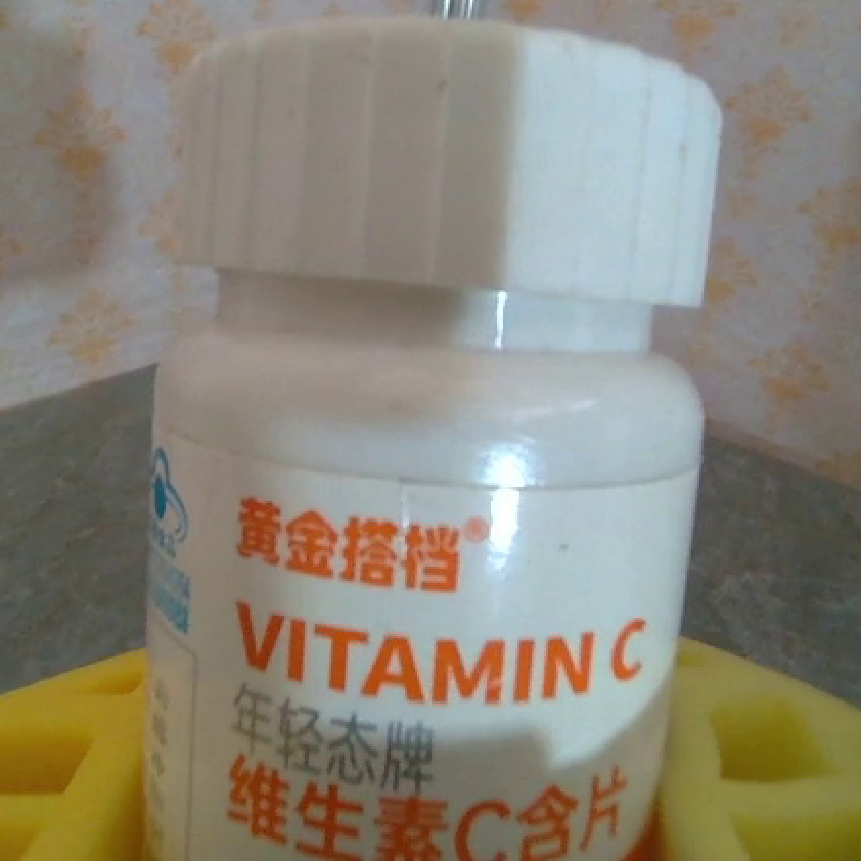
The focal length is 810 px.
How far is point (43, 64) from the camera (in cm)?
44.6
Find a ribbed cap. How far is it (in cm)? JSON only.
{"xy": [446, 146], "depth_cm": 4.7}
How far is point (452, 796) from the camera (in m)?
0.05
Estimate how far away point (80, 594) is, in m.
0.35
